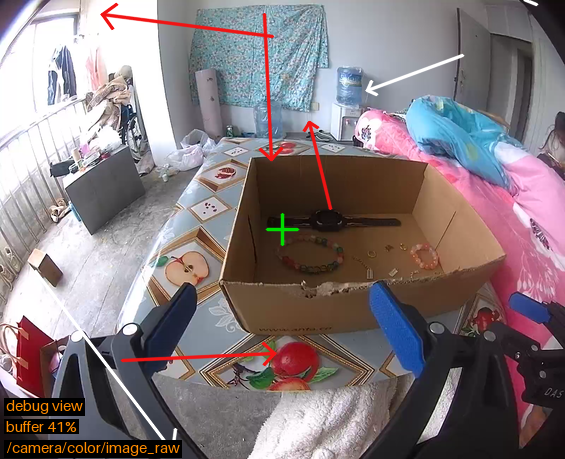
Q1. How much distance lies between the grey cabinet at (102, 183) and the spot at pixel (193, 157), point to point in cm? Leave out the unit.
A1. 76.6

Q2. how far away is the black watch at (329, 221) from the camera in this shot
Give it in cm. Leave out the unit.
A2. 34.5

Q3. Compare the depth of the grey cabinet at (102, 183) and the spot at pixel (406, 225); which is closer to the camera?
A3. spot at pixel (406, 225)

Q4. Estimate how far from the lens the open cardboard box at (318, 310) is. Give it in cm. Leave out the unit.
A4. 17.4

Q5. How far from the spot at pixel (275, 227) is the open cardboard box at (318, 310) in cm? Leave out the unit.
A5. 19.8

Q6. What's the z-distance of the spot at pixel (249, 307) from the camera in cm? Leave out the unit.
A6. 17.1

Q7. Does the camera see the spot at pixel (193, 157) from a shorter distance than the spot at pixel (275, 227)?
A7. No

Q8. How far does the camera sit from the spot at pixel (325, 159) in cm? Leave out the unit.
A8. 31.5

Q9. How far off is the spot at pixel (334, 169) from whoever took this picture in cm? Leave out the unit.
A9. 32.5

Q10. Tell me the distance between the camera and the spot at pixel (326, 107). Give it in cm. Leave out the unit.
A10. 200.2

